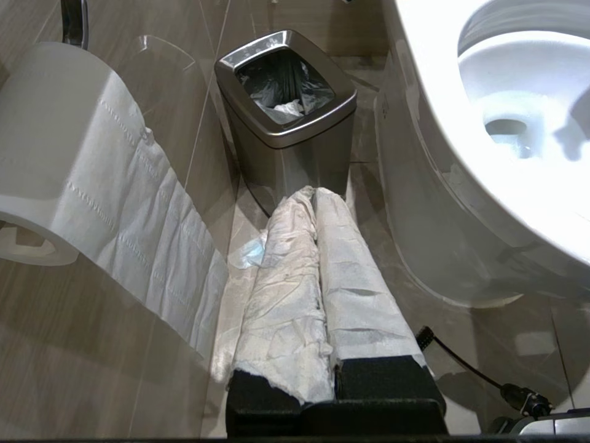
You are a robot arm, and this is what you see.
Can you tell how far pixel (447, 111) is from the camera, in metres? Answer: 0.449 m or so.
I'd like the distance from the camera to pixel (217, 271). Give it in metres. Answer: 0.422 m.
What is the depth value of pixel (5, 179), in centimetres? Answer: That's 16.2 cm.
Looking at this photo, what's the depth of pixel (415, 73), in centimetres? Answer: About 49.1 cm.
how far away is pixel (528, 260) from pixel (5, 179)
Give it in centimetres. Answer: Best guess: 43.6 cm.
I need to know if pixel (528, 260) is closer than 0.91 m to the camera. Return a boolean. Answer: true
